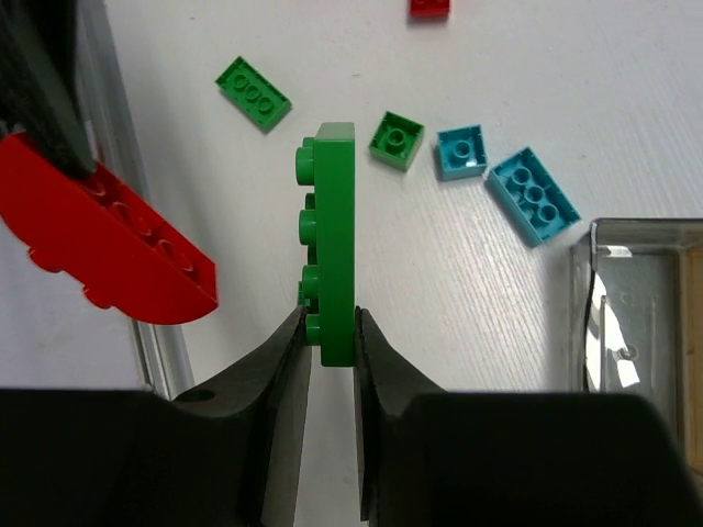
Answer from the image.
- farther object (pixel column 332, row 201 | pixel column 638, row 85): pixel column 638, row 85
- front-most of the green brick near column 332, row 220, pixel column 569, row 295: the green brick near column 332, row 220
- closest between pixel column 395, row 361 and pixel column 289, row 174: pixel column 395, row 361
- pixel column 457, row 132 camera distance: 12.4 inches
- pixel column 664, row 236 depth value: 10.6 inches
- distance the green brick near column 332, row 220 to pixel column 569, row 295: 10.3 inches
